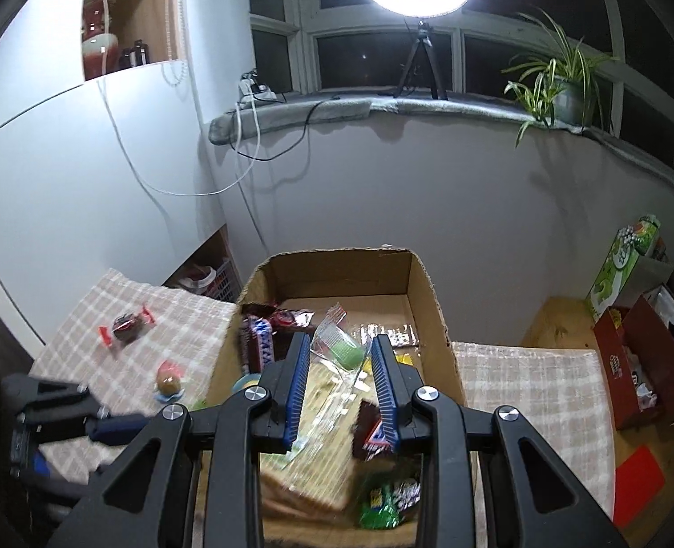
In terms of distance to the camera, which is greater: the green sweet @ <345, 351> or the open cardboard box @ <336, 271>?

The open cardboard box lies farther out.

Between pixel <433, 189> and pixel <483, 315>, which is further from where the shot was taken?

Pixel <483, 315>.

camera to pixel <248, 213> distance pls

It's roughly 72.8cm from the lens.

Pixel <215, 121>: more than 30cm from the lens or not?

yes

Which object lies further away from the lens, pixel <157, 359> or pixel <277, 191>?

Looks like pixel <277, 191>.

